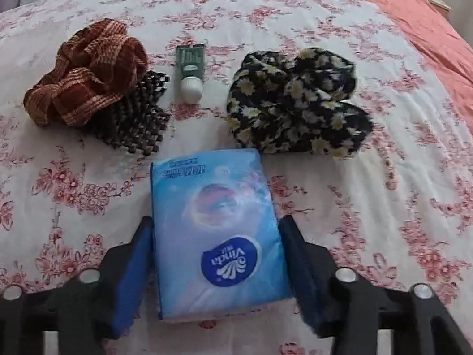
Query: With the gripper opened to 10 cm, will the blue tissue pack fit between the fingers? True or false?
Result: True
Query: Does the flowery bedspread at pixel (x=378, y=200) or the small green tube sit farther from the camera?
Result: small green tube
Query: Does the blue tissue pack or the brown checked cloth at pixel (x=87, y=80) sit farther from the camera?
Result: brown checked cloth
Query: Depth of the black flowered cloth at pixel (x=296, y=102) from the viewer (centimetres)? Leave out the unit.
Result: 12.2
